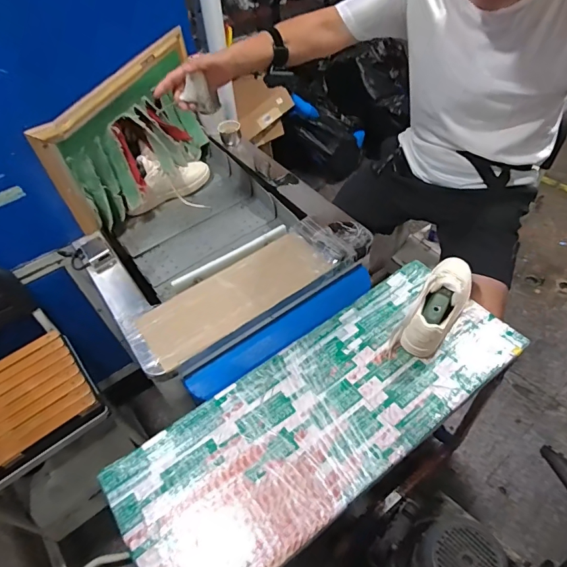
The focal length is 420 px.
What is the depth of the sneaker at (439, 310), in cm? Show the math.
Edge pixels: (462, 261), (414, 357)
Physical span across the line of sight ~ 23.1 cm
Span in pixels = sqrt((462 - 414)**2 + (357 - 261)**2) = 107 px
Distance from the camera = focal length * physical span / span in pixels = 420 * 23.1 / 107 = 90.7 cm
